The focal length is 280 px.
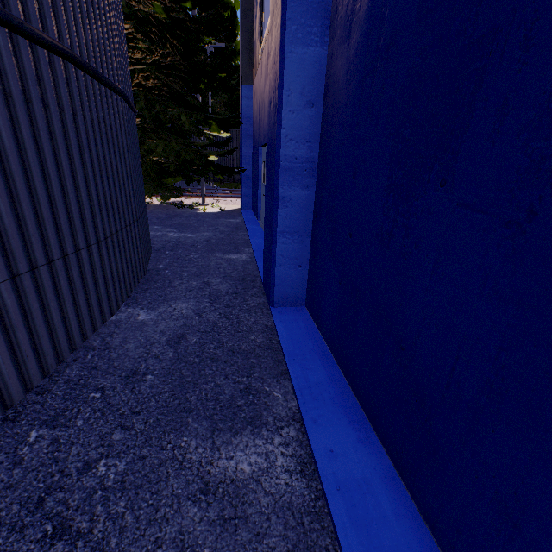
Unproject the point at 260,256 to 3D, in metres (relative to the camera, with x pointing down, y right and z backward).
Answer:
(-0.43, -0.35, -6.11)

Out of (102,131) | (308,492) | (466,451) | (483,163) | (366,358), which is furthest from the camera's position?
(102,131)

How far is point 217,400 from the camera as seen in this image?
234 cm

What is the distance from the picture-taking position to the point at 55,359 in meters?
2.61

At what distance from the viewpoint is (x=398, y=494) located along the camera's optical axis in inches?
65.5

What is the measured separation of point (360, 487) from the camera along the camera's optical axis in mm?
1691

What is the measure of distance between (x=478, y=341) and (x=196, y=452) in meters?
1.85

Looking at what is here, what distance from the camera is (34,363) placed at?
237 cm

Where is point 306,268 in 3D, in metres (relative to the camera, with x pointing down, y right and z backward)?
(-0.10, 0.41, -3.73)

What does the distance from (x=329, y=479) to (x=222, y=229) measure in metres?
7.87

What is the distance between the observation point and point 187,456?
1874mm

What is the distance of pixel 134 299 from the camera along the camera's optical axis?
158 inches

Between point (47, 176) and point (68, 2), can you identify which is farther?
point (68, 2)

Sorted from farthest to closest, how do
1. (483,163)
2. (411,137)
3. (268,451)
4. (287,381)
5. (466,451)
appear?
(287,381)
(268,451)
(411,137)
(466,451)
(483,163)

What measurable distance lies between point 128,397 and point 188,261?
3.68 m

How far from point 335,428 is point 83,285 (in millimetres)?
2868

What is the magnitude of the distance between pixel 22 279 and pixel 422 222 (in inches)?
116

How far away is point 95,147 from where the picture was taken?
315 centimetres

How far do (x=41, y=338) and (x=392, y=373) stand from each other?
115 inches

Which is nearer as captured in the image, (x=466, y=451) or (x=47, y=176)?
(x=466, y=451)

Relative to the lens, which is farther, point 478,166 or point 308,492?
point 308,492

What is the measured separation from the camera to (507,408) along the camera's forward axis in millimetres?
1058

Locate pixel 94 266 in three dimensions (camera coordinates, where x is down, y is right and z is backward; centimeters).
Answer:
(-10, -207, -314)
